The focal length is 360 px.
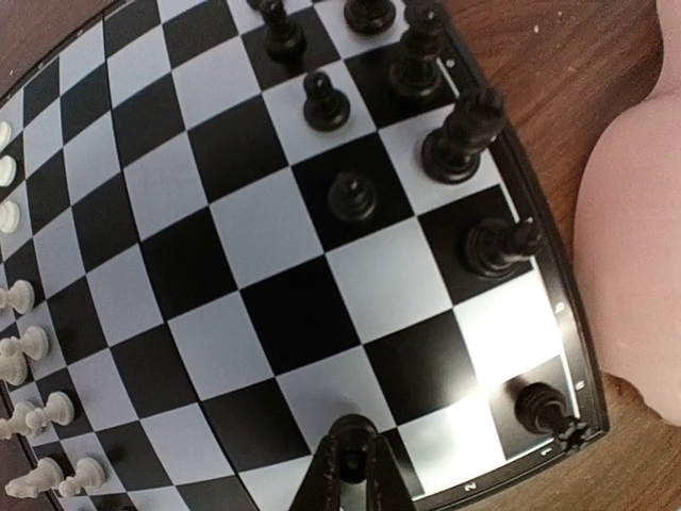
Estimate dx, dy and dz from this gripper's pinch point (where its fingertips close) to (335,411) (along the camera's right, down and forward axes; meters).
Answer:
(-0.006, -0.004, 0.020)

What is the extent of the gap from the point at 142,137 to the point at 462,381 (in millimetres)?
149

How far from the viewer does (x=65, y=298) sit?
0.396 feet

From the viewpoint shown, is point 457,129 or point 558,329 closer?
point 457,129

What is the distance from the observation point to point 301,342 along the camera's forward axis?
11.4 cm

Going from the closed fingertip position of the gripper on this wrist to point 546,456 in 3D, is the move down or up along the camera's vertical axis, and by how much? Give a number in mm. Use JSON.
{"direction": "down", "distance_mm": 19}

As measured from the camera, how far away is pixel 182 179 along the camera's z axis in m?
0.12

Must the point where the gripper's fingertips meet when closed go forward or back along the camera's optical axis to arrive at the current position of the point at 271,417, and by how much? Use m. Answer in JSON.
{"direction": "forward", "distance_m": 0.022}

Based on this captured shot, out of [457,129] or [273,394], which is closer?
[457,129]

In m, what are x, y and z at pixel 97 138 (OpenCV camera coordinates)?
(-0.109, -0.054, 0.121)

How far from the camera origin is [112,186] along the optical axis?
0.393 feet

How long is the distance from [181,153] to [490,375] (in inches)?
5.28

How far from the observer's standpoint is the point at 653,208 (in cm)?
8.6

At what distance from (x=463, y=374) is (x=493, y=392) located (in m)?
0.01

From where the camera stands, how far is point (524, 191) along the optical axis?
111mm

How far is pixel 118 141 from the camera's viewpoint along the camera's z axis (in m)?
0.12

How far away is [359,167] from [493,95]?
0.06 metres

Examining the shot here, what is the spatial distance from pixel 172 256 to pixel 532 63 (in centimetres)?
16.7

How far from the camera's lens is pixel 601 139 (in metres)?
0.12

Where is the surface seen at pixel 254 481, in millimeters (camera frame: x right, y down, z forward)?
(-36, 81, 115)

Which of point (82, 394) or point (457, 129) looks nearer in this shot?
point (457, 129)

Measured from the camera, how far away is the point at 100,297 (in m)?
0.12

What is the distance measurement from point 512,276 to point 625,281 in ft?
0.14

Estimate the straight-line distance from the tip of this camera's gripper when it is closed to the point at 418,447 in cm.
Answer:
3.1

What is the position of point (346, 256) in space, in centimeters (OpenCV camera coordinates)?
(-0.1, -0.3, 11.4)
